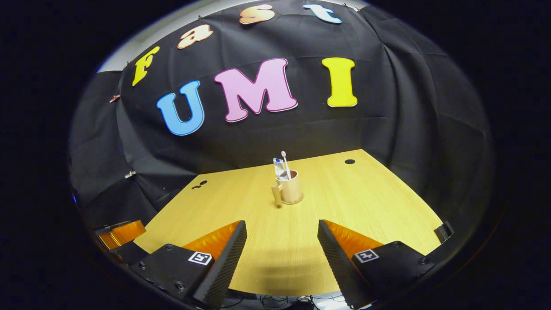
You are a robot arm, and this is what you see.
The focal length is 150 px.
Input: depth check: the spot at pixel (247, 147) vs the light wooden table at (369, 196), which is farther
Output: spot at pixel (247, 147)
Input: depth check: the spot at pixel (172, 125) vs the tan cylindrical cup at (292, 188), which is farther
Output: spot at pixel (172, 125)
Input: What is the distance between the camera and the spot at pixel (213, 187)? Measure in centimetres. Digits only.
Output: 67.6
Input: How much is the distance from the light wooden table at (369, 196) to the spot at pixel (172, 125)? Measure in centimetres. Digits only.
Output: 103.1
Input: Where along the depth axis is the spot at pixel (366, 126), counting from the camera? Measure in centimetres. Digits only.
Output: 68.3
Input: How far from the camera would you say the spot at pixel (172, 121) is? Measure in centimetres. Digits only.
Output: 67.6
